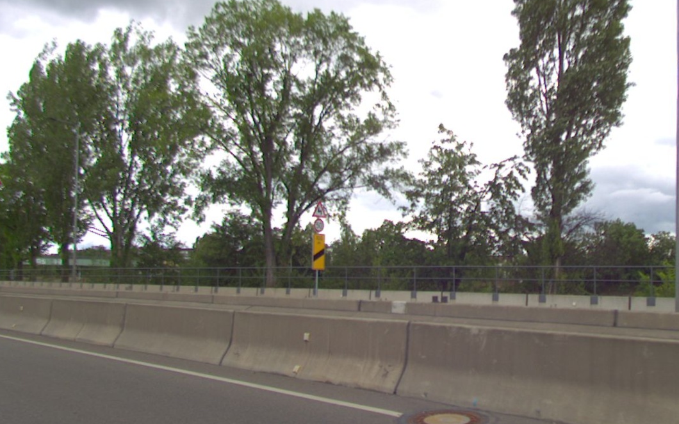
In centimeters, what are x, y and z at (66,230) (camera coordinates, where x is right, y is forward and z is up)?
(-2253, 5725, -161)

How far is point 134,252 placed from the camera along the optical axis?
59.6 m

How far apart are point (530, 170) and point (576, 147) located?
6796 millimetres

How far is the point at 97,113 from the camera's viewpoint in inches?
1821

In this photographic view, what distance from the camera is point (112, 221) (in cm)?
5153

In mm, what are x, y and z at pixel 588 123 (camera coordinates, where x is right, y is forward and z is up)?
(10439, 25917, 3642)

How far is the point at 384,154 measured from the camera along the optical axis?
35637 millimetres

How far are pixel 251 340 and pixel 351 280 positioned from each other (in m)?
34.0

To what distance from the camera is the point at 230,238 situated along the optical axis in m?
48.3

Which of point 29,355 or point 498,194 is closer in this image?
point 29,355

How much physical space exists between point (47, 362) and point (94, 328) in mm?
2745

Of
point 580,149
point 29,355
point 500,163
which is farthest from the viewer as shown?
point 500,163

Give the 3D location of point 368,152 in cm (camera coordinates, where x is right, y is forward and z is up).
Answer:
(195, 4084, 367)

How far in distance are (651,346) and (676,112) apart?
15.1m

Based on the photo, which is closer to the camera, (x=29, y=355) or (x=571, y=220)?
(x=29, y=355)

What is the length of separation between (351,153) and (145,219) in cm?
2289

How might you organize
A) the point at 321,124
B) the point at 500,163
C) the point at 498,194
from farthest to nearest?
1. the point at 321,124
2. the point at 500,163
3. the point at 498,194

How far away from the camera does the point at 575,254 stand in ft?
90.9

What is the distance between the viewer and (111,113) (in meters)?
46.0

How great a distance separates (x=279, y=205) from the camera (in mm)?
40814

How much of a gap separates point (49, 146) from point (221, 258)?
14.4m

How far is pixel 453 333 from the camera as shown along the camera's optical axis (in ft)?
21.9

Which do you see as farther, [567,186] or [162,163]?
[162,163]
